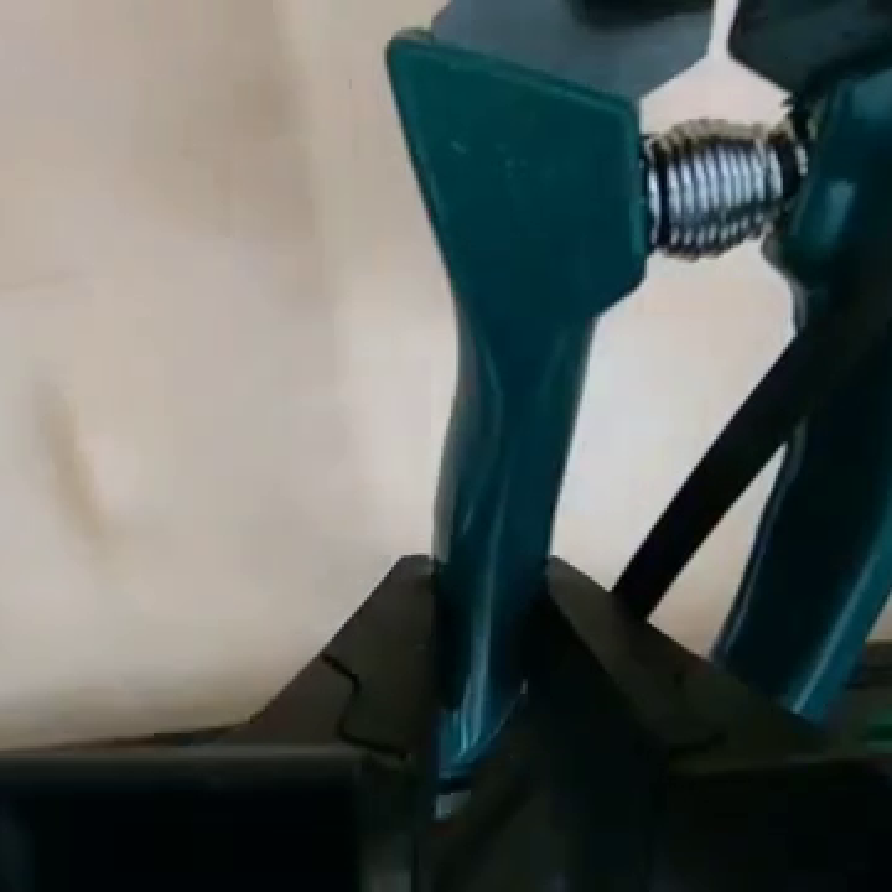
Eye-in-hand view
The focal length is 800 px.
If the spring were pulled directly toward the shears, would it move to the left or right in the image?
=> left
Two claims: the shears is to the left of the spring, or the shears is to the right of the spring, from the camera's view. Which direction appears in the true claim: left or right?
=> left
